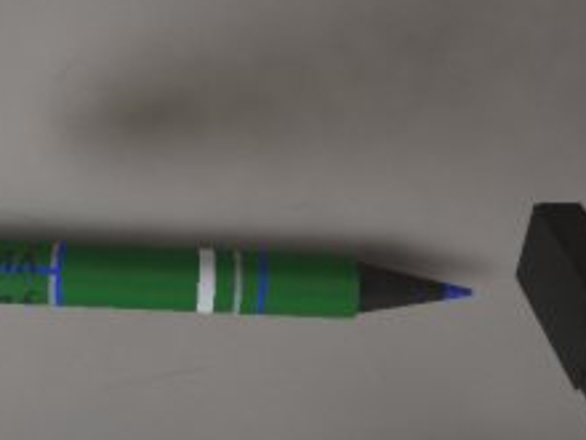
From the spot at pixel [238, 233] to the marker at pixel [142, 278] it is 2 cm.
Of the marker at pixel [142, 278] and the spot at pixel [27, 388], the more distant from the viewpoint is the spot at pixel [27, 388].
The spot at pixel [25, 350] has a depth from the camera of 19 cm.
